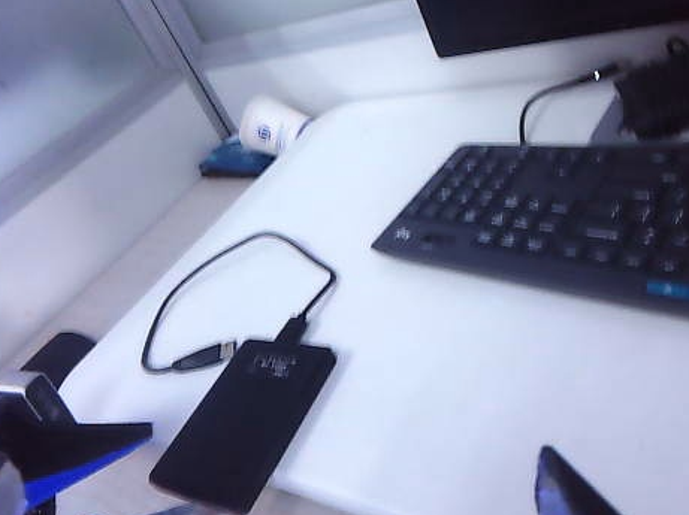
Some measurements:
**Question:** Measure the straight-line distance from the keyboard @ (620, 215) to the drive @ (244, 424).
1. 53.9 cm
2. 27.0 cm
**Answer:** 2. 27.0 cm

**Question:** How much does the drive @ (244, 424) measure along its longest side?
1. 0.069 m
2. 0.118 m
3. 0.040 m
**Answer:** 2. 0.118 m

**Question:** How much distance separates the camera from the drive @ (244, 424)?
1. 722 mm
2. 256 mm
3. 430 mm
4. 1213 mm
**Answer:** 3. 430 mm

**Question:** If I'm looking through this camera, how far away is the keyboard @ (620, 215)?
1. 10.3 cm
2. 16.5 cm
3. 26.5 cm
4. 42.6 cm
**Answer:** 4. 42.6 cm

